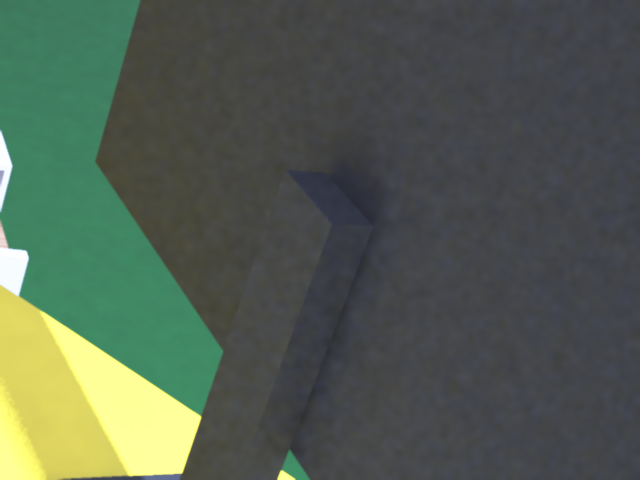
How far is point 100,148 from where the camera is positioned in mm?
1070

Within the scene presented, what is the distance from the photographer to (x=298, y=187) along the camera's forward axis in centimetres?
79.3

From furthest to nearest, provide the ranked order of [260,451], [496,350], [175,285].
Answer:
1. [175,285]
2. [260,451]
3. [496,350]

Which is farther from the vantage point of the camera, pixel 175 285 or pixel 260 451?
pixel 175 285

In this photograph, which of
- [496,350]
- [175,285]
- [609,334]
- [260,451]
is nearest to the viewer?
[609,334]

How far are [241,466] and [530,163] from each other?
258 mm

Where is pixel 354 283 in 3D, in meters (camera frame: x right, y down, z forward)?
(0.018, 0.022, 0.794)

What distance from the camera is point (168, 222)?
3.206 feet

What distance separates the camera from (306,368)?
812mm

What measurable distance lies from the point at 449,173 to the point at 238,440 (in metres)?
0.21

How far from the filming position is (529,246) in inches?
26.66

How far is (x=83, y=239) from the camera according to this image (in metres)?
3.23

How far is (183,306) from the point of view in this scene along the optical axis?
10.219 feet

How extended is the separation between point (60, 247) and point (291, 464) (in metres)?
0.75

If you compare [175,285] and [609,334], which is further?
[175,285]

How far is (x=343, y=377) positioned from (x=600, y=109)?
22.7 centimetres

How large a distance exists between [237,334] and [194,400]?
2.01m

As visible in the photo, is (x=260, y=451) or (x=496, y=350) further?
(x=260, y=451)

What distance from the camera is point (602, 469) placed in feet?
2.08

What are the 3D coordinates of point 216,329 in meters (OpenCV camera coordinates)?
(-0.062, 0.053, 0.918)

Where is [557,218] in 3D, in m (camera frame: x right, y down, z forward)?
(0.102, -0.009, 0.662)

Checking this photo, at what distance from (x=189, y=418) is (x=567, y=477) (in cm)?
47.7

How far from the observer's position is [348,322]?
797 millimetres
